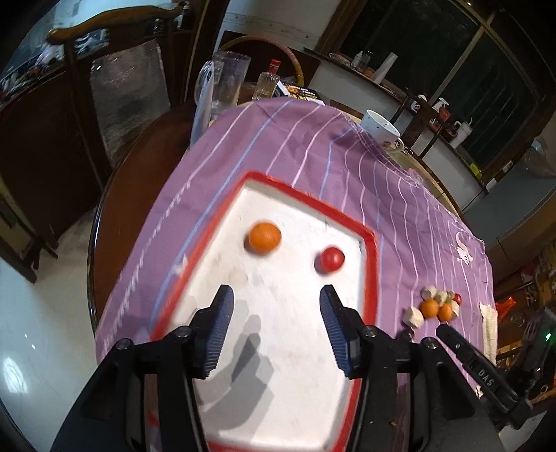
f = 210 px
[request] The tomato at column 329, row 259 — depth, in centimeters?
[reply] About 23.6cm.
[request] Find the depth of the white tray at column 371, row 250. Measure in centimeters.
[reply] The depth is 27.9cm.
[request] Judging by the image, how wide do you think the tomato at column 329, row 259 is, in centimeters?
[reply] It measures about 3.2cm.
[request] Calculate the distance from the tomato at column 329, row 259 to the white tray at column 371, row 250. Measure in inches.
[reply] I get 3.3in.
